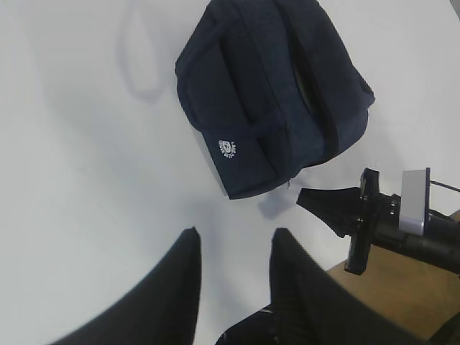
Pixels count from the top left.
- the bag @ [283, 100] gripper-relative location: Right: 0.044 metres, up: 0.010 metres, forward: 0.215 metres
